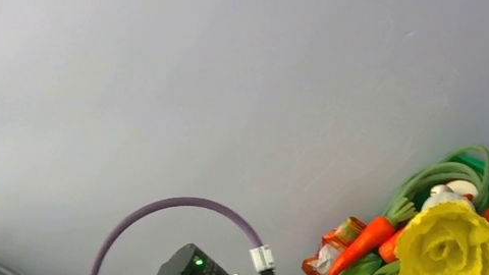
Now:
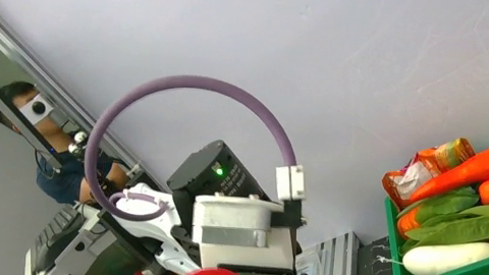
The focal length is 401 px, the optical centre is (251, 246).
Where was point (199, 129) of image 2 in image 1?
[134, 268]
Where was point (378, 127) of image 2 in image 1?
[285, 226]
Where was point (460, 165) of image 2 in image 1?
[358, 237]
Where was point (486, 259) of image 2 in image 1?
out of view
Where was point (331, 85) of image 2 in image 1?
[235, 203]
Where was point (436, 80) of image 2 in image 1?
[315, 179]
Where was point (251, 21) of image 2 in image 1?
[155, 173]
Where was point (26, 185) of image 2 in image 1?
out of view
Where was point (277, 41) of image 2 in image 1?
[181, 182]
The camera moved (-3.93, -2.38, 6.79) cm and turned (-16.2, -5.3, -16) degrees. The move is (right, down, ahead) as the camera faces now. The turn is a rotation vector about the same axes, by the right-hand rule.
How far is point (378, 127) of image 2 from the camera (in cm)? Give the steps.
In image 1: (285, 226)
Lens distortion: small
With the camera's turn undone = (285, 226) rotated by (16.2, 5.3, 16) degrees = (346, 125)
Shift in x = 346 - 378 = -32 px
Pixels from centre = 346 - 251 = 95 px
Depth = (focal length * move right - pixels from centre * move ahead) / shift = (401 * (-3.93) - 95 * 6.79) / (-32) = (-1575.93 - 645.05) / (-32) = -2220.98 / (-32) = 69.4 cm
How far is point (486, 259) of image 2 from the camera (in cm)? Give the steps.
In image 1: out of view, so can't triangulate
Depth ~ 51.7 cm
